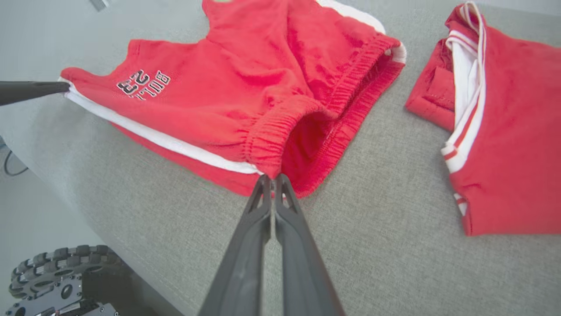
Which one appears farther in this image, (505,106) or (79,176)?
(79,176)

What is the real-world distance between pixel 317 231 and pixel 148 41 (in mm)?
294

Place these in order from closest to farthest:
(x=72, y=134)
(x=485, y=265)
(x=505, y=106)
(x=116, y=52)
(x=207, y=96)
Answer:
(x=485, y=265), (x=505, y=106), (x=207, y=96), (x=72, y=134), (x=116, y=52)

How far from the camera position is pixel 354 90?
0.570 ft

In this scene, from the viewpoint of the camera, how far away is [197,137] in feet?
0.49

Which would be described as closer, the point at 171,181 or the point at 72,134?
the point at 171,181

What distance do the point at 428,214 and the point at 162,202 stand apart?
210 mm

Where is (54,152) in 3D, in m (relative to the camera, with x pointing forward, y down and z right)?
(0.252, -0.005, -0.276)

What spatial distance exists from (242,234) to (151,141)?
0.564ft

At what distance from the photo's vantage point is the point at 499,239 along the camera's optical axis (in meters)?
0.13

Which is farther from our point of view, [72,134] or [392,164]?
[72,134]

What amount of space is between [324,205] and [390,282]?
2.41 inches

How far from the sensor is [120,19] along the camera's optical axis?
366 mm

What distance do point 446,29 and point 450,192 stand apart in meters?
0.19

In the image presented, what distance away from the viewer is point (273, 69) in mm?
198

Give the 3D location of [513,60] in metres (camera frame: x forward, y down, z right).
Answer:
(0.161, -0.078, 0.189)

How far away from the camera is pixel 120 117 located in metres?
0.19

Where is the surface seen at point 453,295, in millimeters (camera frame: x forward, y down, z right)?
(121, 82, 103)

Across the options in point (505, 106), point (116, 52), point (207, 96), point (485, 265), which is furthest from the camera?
point (116, 52)

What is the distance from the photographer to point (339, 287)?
13.4 cm

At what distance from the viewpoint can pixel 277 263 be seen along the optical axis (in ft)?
0.50

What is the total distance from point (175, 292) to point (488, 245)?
220 mm

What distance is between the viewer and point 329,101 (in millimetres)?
169
